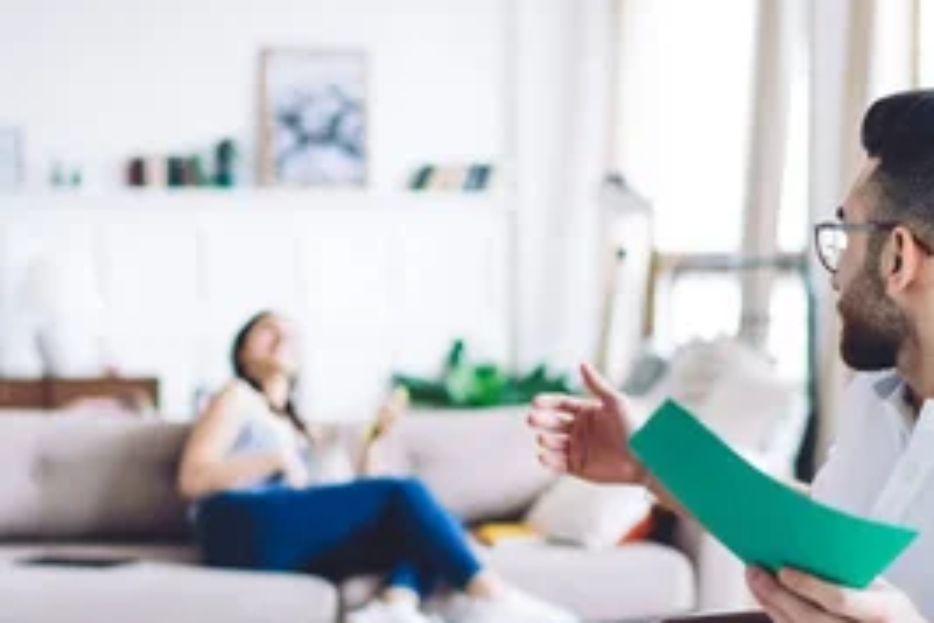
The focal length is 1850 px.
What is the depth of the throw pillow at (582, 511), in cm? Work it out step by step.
Opposite edges: (532, 505), (644, 522)
Actual size: about 31.5 cm
Size in the image = sqrt((644 - 532)^2 + (522 - 505)^2) = 113 px
Depth = focal length * actual size / size in the image = 1850 * 31.5 / 113 = 515.7 cm
